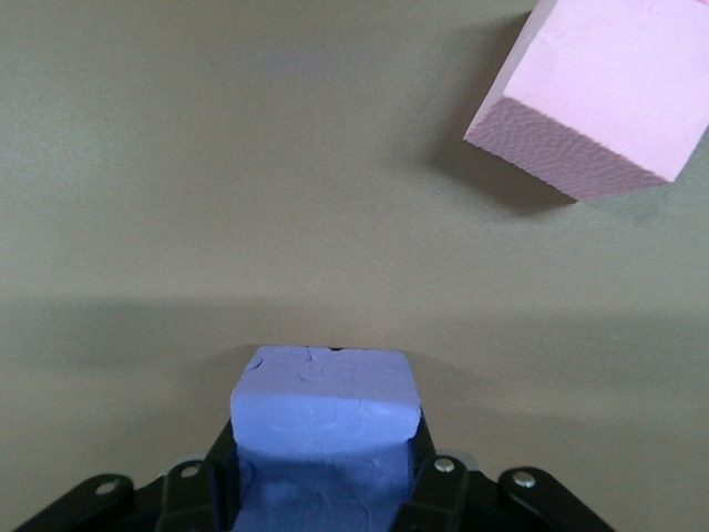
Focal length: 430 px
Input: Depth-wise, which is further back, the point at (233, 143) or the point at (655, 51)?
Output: point at (233, 143)
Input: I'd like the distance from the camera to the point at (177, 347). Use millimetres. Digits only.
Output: 199
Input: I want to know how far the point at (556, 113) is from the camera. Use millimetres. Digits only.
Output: 129
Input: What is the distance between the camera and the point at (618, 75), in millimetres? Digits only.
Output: 126
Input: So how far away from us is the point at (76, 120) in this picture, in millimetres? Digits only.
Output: 194
